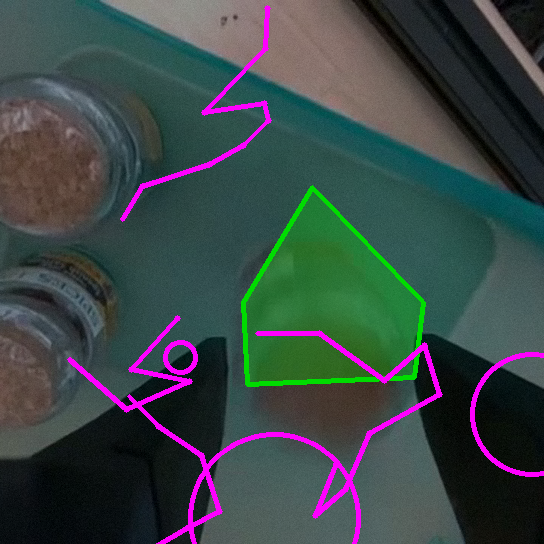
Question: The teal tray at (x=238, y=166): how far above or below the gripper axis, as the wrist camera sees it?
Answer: Up: 1.2 inches.

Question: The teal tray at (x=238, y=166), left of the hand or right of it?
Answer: Left.

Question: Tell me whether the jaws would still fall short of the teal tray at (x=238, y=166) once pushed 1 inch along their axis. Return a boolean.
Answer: True

